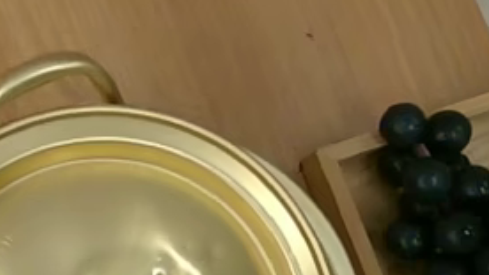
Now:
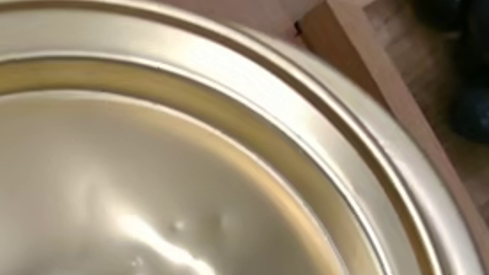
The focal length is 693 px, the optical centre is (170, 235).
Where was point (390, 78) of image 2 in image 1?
[348, 206]
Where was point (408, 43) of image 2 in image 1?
[370, 189]
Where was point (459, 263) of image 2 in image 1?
out of view
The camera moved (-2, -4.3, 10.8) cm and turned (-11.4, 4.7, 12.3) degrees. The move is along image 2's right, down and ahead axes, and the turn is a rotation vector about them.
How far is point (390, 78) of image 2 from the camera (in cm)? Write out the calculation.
Match in image 1: (348, 206)
Lens distortion: small
Without the rotation = (348, 206) rotated by (11.4, -4.7, -12.3) degrees = (268, 35)
Parallax in x = 268 − 390 = -122 px
Pixels from centre = 268 − 170 = 98 px
Depth = (focal length × move right − pixels from centre × move ahead) ÷ parallax = (693 × (-2) − 98 × 10.8) ÷ (-122) = (-1386 − 1058.4) ÷ (-122) = -2444.4 ÷ (-122) = 20.0 cm
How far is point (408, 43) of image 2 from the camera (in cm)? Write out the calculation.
Match in image 1: (370, 189)
Lens distortion: small
Without the rotation = (370, 189) rotated by (11.4, -4.7, -12.3) degrees = (287, 13)
Parallax in x = 287 − 408 = -121 px
Pixels from centre = 287 − 170 = 117 px
Depth = (focal length × move right − pixels from centre × move ahead) ÷ parallax = (693 × (-2) − 117 × 10.8) ÷ (-121) = (-1386 − 1263.6) ÷ (-121) = -2649.6 ÷ (-121) = 21.9 cm
